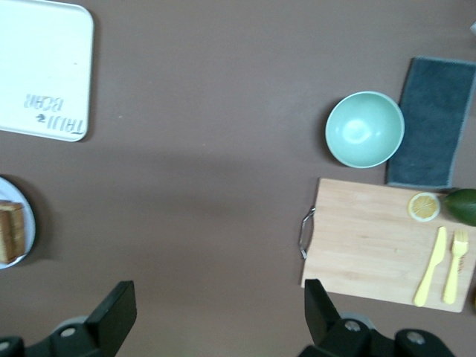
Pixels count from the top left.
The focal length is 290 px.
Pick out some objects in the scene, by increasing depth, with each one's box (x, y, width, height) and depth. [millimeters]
1. dark blue towel: [387, 57, 89, 132], 529 mm
2. mint green bowl: [325, 91, 80, 77], 546 mm
3. lemon half: [408, 192, 32, 30], 555 mm
4. yellow fork: [443, 229, 26, 75], 559 mm
5. wooden cutting board: [301, 178, 175, 134], 579 mm
6. white tray: [0, 0, 94, 141], 582 mm
7. yellow knife: [414, 227, 33, 79], 585 mm
8. brown bread slice: [0, 211, 16, 52], 590 mm
9. white plate: [0, 177, 36, 92], 608 mm

